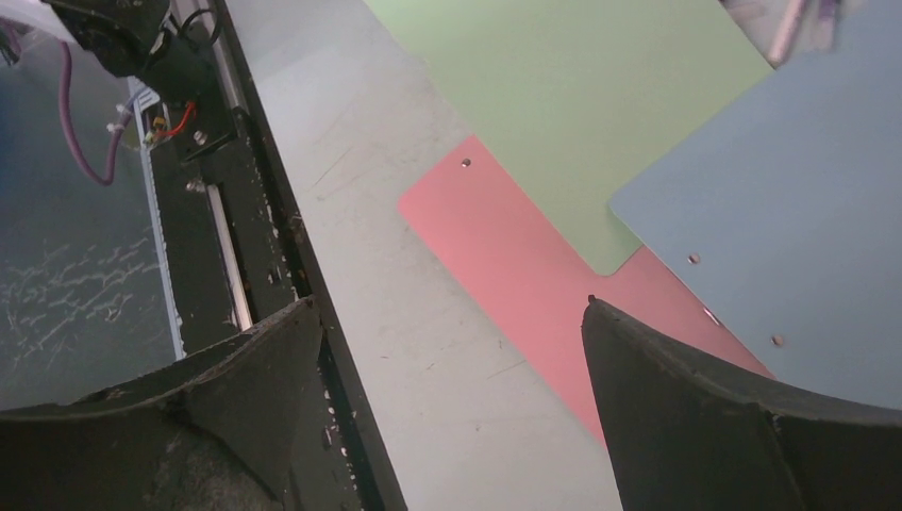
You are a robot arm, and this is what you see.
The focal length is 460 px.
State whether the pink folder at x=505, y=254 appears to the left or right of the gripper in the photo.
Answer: right
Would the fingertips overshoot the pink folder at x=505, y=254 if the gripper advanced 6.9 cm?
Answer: no
